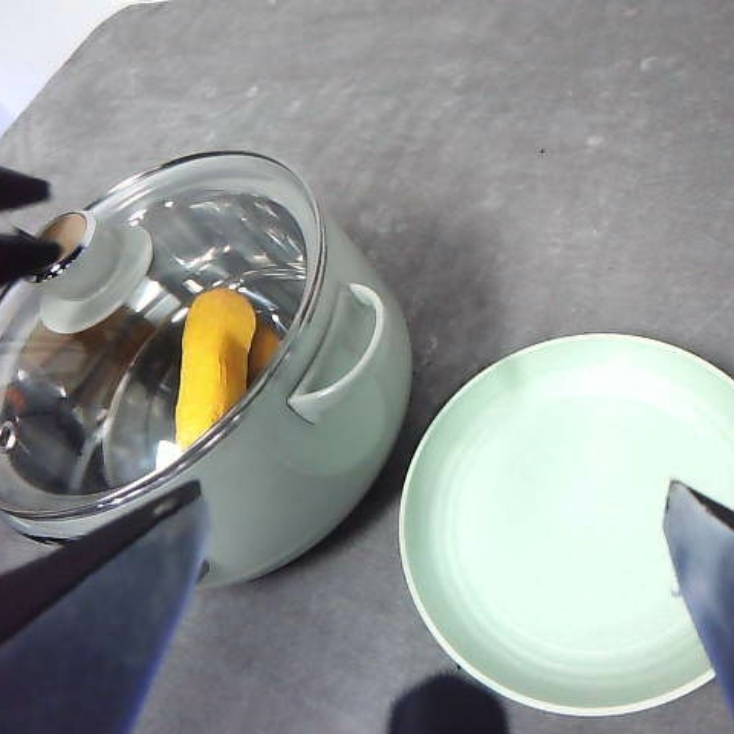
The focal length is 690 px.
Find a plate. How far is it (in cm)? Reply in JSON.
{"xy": [542, 580], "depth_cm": 36.3}
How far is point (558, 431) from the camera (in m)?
0.402
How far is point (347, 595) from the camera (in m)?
0.406
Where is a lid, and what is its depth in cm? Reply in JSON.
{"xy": [69, 381], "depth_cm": 44.6}
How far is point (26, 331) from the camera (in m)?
0.428
